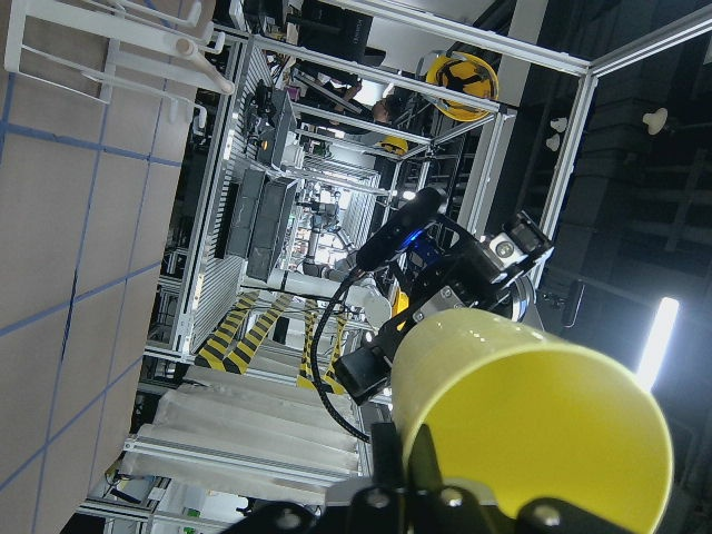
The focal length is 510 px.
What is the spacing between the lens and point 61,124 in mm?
641

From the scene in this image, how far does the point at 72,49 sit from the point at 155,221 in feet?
1.770

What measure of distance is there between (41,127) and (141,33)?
19.5 cm

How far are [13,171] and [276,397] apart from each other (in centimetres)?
155.2

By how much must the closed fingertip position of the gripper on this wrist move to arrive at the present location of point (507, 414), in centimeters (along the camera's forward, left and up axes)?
(4.9, -4.8, -0.2)

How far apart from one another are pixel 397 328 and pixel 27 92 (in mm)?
502

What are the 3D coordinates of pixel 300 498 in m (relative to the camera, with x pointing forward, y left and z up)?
(1.545, 0.180, -0.700)

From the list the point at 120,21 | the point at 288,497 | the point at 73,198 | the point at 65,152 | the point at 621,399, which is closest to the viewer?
the point at 621,399

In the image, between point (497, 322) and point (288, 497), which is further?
point (288, 497)

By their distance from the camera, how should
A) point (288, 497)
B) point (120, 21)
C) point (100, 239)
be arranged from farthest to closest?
1. point (288, 497)
2. point (100, 239)
3. point (120, 21)

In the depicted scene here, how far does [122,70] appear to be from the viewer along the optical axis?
778mm

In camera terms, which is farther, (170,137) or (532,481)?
(170,137)

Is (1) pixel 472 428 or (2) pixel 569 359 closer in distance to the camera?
(2) pixel 569 359

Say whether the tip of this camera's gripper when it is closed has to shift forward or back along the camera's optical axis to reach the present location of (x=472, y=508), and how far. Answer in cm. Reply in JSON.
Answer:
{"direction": "back", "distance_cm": 5.2}

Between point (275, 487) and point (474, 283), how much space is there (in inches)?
55.38

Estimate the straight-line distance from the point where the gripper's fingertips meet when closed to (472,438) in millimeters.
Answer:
63

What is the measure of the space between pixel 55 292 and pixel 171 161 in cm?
48.6

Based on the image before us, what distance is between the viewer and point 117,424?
48.48 inches

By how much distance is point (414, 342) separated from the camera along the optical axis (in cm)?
19.6

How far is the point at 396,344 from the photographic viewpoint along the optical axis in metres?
0.324

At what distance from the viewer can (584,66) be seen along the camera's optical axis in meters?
1.492

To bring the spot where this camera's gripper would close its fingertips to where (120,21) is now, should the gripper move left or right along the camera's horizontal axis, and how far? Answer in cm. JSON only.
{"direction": "left", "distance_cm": 24.9}

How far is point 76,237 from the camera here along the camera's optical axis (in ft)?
2.498

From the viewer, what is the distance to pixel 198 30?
575 millimetres

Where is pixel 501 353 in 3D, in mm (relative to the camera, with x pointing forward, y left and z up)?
(147, -40, -25)

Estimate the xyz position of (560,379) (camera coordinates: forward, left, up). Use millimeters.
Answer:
(189, -73, -42)

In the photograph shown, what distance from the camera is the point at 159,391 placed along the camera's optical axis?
1706 mm
